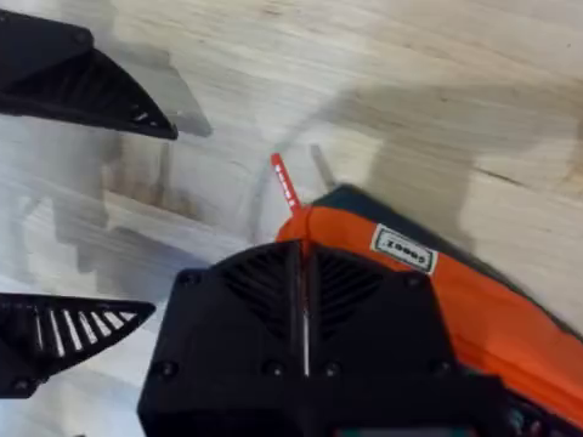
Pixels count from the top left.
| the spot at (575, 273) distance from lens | 27.0 cm. |
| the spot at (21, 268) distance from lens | 34.2 cm. |
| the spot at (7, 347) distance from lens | 19.3 cm. |
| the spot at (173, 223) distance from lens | 31.5 cm. |
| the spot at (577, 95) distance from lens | 25.6 cm. |
